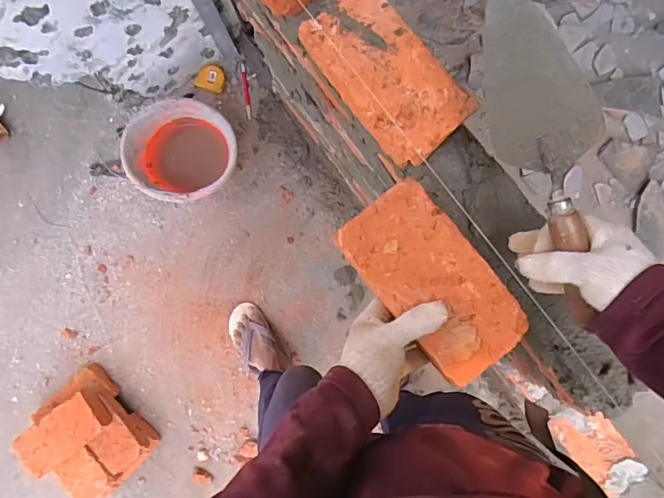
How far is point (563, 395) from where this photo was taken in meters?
0.591

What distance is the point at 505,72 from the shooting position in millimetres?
414

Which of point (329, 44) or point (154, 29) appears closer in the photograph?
point (329, 44)

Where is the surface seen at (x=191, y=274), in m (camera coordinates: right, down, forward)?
(-0.365, 0.065, 1.236)

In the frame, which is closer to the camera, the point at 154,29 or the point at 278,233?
the point at 154,29

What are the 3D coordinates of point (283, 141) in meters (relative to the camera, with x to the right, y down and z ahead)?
(-0.123, -0.274, 1.212)

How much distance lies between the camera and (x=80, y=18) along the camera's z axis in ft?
2.720

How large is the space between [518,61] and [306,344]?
930 mm

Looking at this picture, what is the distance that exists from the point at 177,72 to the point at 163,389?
31.50 inches

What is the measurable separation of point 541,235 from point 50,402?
125.5 cm

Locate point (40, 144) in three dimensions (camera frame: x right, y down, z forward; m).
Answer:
(-0.768, -0.276, 1.250)

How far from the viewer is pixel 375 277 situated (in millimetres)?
477

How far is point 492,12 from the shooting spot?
1.264 feet

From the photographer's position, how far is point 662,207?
3.807ft

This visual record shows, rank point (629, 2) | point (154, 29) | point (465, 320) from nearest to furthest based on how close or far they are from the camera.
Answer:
point (465, 320) < point (154, 29) < point (629, 2)

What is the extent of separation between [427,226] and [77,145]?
1.110 metres

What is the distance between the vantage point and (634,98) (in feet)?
3.831

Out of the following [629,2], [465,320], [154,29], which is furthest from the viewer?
[629,2]

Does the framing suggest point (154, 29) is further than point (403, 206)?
Yes

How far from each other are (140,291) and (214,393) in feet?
1.083

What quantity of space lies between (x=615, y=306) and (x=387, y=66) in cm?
32.5

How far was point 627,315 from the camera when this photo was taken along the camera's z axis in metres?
0.385

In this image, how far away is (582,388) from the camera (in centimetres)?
55.3
